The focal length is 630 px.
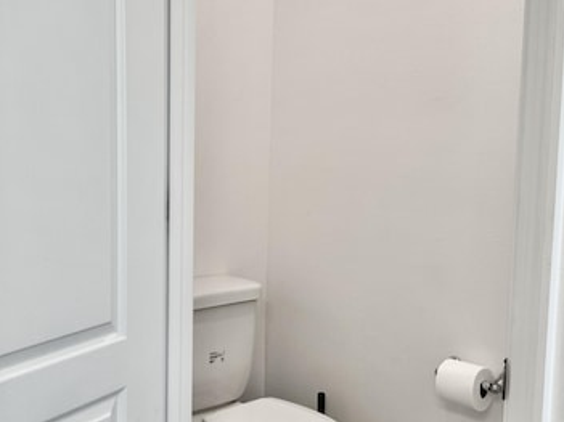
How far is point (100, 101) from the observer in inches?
42.9

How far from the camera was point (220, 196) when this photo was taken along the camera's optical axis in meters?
2.27

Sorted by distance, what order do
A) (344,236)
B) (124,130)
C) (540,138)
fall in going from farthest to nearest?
(344,236), (124,130), (540,138)

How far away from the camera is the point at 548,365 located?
93 centimetres

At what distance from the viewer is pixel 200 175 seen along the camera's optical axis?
2191 mm

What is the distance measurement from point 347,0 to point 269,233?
895 mm

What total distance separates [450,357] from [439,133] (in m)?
0.66

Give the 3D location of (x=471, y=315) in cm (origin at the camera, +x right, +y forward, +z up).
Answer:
(54, 189, -30)

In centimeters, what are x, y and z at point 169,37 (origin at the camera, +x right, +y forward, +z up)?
(-22, 124, 34)

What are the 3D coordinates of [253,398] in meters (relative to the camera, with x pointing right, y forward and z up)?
(-0.11, 2.45, -0.72)

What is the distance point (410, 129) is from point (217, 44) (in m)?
0.73

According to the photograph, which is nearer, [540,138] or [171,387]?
[540,138]

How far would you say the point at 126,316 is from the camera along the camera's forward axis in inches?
46.8

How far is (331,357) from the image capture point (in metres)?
2.25

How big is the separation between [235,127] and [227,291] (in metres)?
0.61

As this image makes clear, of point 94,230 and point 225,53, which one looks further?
point 225,53

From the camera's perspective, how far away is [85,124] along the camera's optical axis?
106 centimetres

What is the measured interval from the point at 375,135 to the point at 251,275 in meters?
0.72

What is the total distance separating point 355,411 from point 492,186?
2.97 ft

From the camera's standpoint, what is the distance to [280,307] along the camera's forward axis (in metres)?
2.42

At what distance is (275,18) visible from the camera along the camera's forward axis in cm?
237

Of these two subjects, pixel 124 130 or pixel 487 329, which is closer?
pixel 124 130

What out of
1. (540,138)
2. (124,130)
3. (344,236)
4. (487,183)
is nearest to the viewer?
(540,138)
